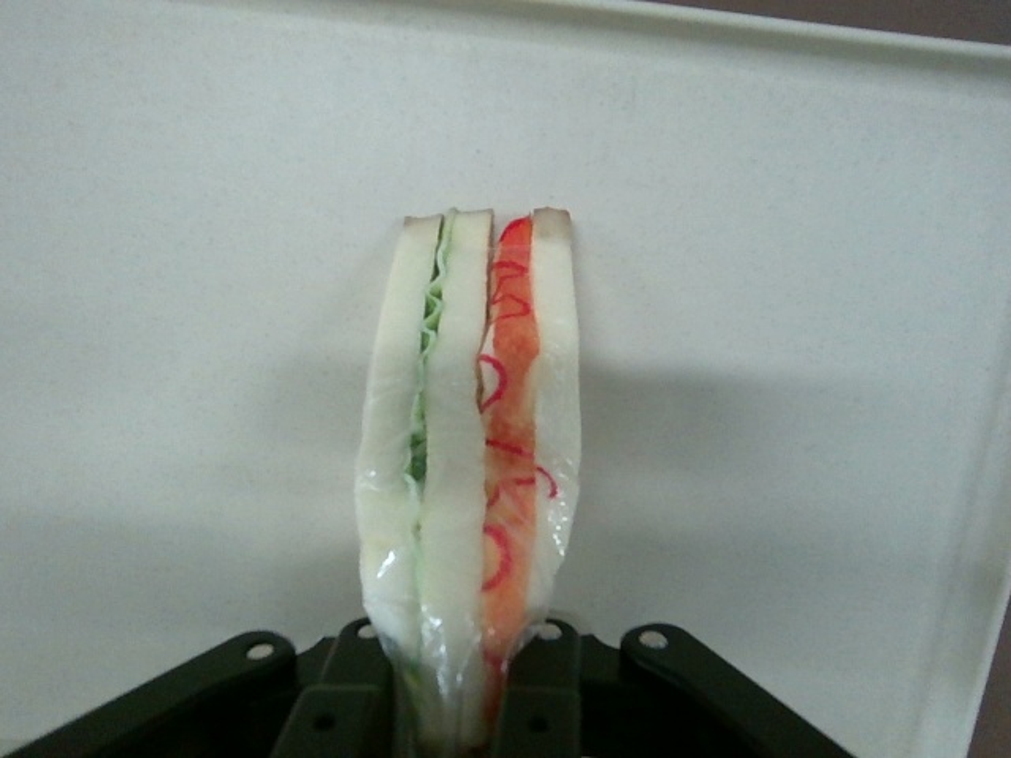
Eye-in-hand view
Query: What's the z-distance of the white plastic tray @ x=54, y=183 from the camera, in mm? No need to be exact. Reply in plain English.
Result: It's about 177 mm away.
